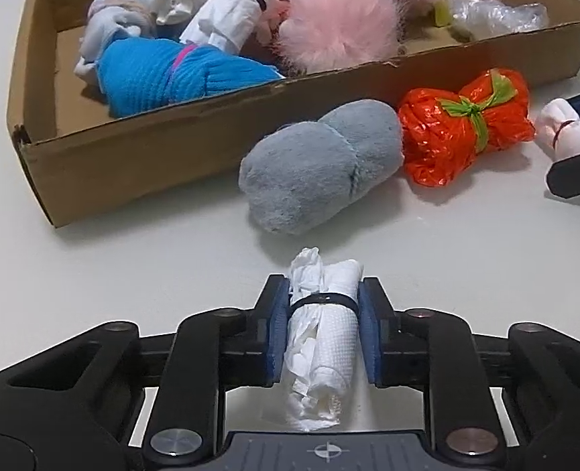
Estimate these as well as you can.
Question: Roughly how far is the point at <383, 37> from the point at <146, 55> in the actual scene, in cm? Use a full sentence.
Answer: Taking depth into account, the point at <383, 37> and the point at <146, 55> are 10.8 centimeters apart.

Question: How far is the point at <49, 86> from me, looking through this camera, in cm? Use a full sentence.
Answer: Along the camera's viewing axis, the point at <49, 86> is 25.4 centimeters out.

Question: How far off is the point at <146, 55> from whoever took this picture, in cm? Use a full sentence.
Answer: The z-distance from the camera to the point at <146, 55> is 20.2 centimeters.

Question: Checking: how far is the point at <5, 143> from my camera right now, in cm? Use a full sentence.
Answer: The range from the camera to the point at <5, 143> is 24.7 centimeters.

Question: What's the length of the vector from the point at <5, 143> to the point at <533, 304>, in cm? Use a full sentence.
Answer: A straight line from the point at <5, 143> to the point at <533, 304> would be 27.3 centimeters long.

